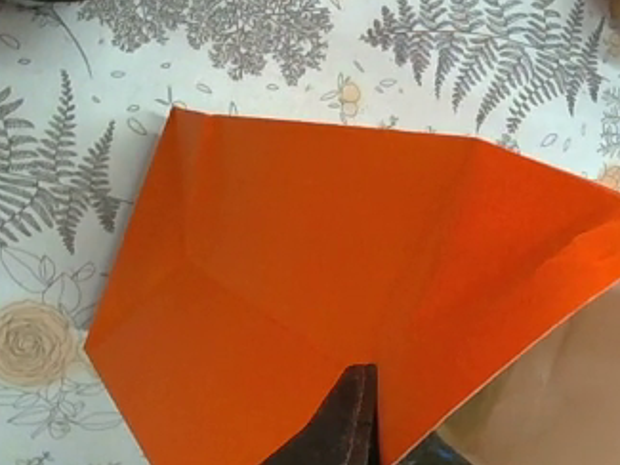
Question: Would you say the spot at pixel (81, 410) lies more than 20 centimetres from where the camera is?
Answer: Yes

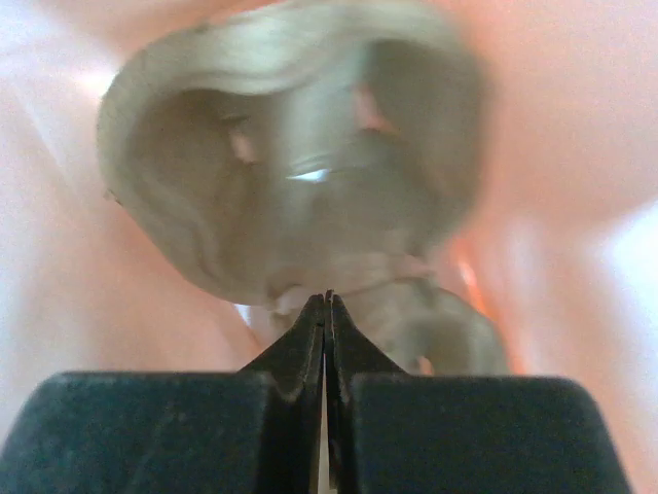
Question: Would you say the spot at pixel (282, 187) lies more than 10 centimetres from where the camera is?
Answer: Yes

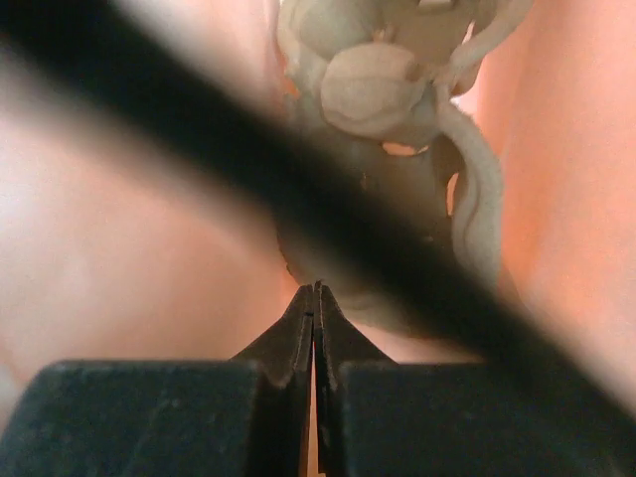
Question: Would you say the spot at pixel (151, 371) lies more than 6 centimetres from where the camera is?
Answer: No

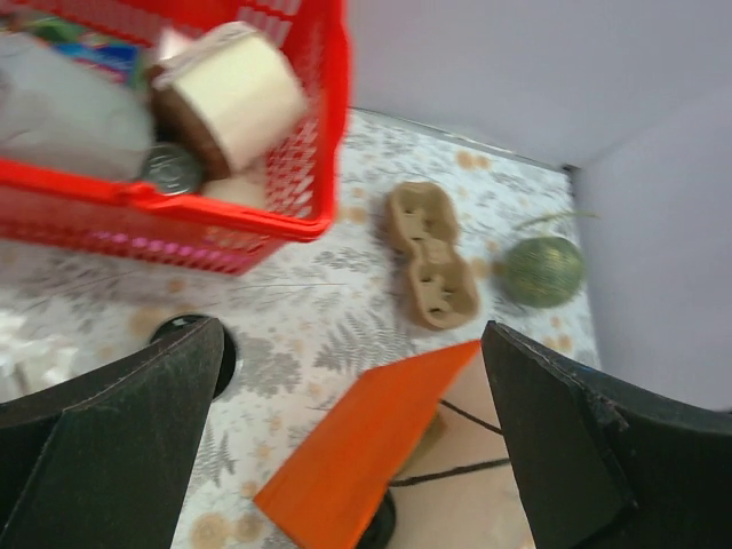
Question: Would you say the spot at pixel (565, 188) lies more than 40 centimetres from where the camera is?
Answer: Yes

